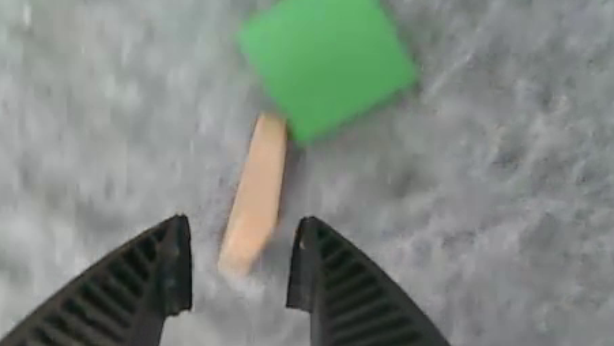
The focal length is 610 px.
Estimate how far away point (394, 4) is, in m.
0.167
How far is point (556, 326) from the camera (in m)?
0.185
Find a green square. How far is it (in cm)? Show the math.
Pixel: (328, 57)
Edges: (265, 88), (388, 18)
Size in the image = √((388 - 265)² + (88 - 18)²) = 142 px
Real size ≈ 3.7 cm
Depth = focal length · real size / size in the image = 610 · 3.7 / 142 = 15.9 cm
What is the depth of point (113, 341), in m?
0.094
